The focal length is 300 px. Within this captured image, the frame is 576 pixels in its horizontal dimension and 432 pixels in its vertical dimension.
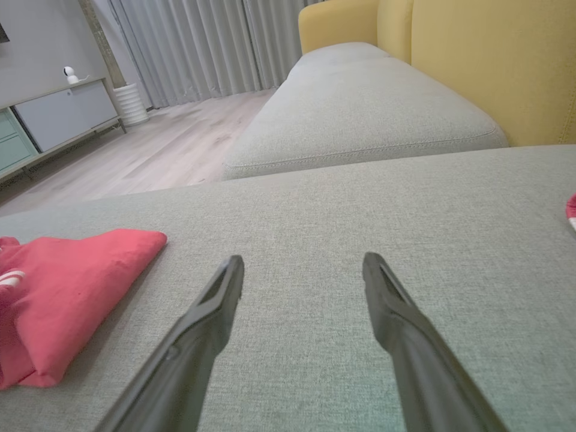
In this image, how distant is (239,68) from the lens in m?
3.447

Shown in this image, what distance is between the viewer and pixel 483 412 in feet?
0.164

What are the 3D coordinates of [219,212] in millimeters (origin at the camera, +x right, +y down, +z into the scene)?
(-74, -4, 323)

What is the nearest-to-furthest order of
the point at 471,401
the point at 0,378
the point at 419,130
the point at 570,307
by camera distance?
1. the point at 471,401
2. the point at 570,307
3. the point at 0,378
4. the point at 419,130

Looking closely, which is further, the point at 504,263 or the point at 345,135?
the point at 345,135

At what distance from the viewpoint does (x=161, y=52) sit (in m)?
3.454

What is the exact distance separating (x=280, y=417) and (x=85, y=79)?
3.224 metres

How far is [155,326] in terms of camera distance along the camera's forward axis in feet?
0.650

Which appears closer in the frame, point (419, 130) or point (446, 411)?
point (446, 411)

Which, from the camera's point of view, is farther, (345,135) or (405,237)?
(345,135)

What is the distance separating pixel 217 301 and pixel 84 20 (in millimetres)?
3847

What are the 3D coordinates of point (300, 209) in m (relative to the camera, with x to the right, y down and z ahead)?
(0.013, -0.006, 0.291)

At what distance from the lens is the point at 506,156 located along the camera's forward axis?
0.338m

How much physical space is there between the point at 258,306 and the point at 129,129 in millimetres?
3261

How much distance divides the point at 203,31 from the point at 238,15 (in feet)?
1.381

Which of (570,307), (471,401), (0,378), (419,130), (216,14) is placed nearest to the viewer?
(471,401)

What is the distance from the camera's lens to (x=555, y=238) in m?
0.198

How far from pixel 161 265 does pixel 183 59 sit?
3.824m

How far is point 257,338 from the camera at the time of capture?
0.571 ft

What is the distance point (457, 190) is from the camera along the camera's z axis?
0.900ft

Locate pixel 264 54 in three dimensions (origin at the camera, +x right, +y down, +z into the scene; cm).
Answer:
(-25.3, -173.9, 334.1)

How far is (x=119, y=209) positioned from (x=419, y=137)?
0.488 meters

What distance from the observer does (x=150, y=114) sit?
348.0 centimetres
